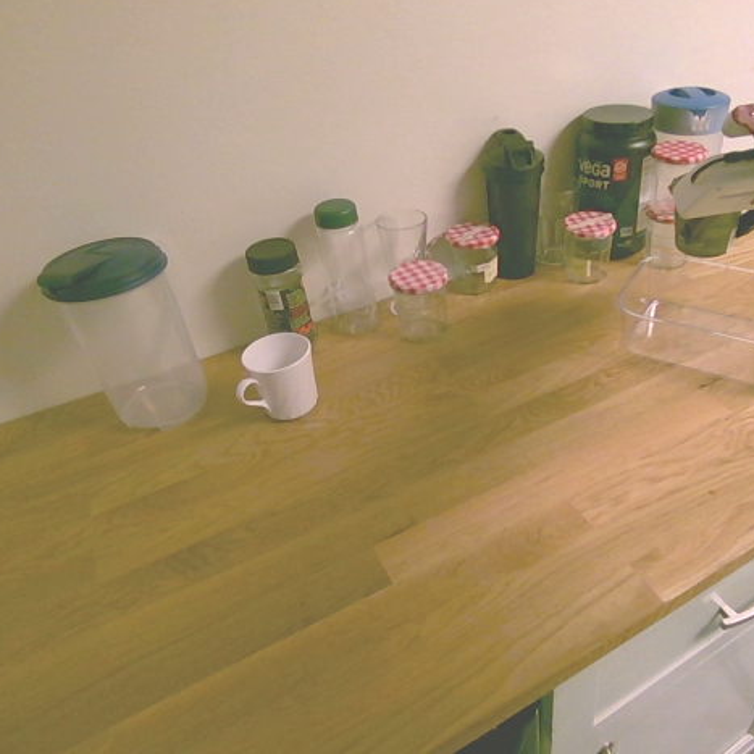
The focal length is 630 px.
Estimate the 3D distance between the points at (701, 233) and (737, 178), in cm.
13.4
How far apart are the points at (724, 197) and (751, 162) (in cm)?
4.4
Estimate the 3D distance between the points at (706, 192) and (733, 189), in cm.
2.9
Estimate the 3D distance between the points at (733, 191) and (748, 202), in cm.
4.0
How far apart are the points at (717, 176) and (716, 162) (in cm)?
1.8
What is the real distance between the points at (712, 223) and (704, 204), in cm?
8.3
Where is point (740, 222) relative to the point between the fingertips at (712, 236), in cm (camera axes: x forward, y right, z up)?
-1.1, 3.0, 1.6
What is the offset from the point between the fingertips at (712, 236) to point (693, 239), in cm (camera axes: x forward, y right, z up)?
-2.9, -3.5, -1.0
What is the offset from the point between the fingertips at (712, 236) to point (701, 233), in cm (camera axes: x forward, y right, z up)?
-4.8, -3.2, -0.6
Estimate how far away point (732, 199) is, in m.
0.659
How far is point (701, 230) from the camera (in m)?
0.742
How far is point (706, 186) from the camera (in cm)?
63.2
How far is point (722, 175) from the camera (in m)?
0.621
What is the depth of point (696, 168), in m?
0.641
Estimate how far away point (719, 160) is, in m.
0.608
